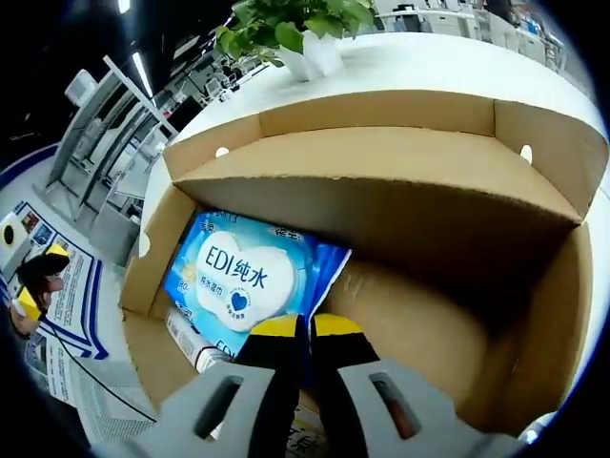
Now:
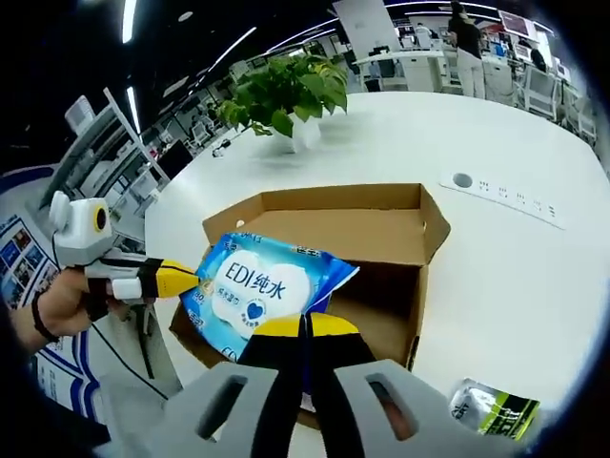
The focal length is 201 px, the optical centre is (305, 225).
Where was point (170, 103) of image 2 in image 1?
[182, 64]
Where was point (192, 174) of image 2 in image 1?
[198, 122]
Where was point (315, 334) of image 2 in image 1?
on the gripper
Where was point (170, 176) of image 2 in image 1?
[178, 130]
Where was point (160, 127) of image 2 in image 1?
[174, 89]
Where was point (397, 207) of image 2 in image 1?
[462, 130]
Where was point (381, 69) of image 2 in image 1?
[407, 26]
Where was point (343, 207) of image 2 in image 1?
[377, 124]
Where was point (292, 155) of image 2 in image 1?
[305, 83]
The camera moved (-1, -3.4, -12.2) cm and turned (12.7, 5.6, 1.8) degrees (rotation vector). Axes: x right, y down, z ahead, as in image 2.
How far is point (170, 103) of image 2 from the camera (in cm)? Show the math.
Match in image 1: (182, 64)
Lens distortion: too large to triangulate
Depth by eye ≈ 408.3 cm
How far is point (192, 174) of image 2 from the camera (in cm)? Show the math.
Match in image 1: (198, 122)
Lens distortion: too large to triangulate
Depth by eye ≈ 104.5 cm
